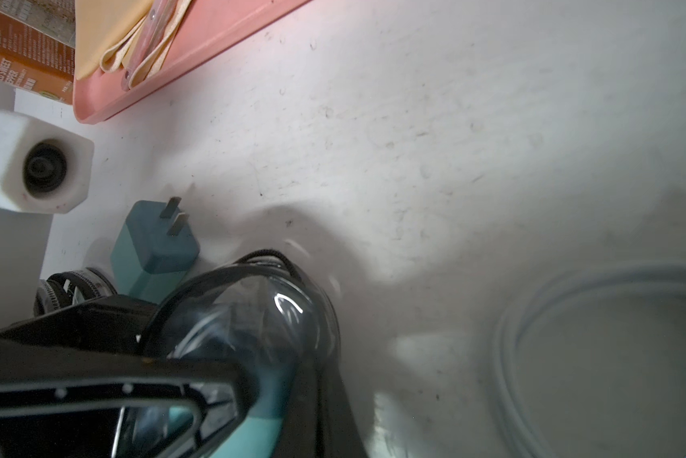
[request] If air were blown at the teal plug located at column 155, row 252 from the outside inward toward the photo's middle, which way would the teal plug located at column 155, row 252 be pushed, left or right?
[reply] right
[request] Scanning the photo from its left edge to its right, does the centre come after or before the pink tray located at column 238, row 3?
[reply] after
